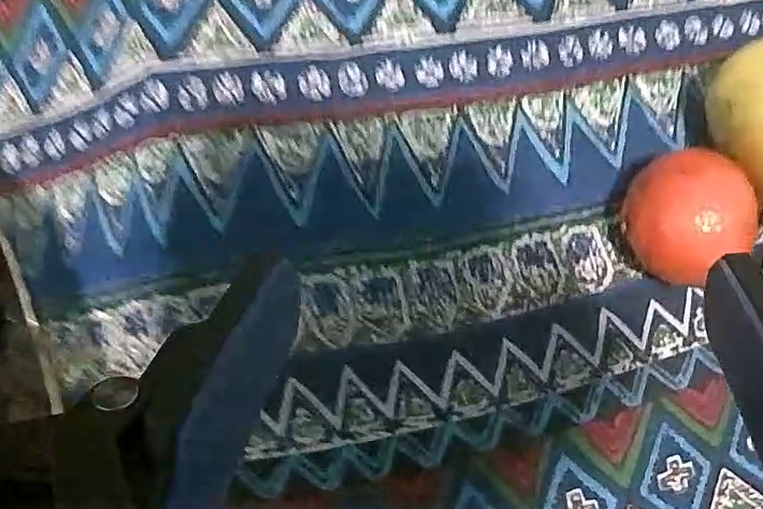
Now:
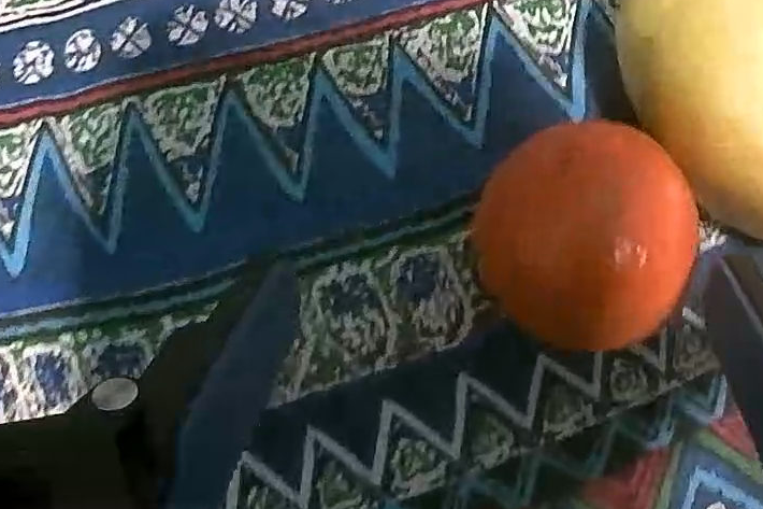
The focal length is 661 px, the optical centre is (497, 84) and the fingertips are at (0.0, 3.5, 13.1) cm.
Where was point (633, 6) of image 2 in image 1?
[716, 83]
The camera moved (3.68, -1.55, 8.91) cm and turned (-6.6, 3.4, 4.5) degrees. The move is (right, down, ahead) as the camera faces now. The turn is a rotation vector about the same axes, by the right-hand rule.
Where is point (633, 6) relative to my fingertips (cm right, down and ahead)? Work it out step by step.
Match in image 1: (716, 83)
Lens distortion: too large to triangulate
Depth by eye ≈ 14.4 cm
Right of the camera = (x - centre x) * depth / focal length = (633 - 497) * 14.4 / 661 = 3.0 cm
Down from the camera = (y - centre y) * depth / focal length = (6 - 84) * 14.4 / 661 = -1.7 cm
Offset = (right, down, depth) - fingertips = (3.0, -1.7, 14.4) - (0.0, 3.5, 13.1) = (3.0, -5.2, 1.3) cm
Between the fingers? no
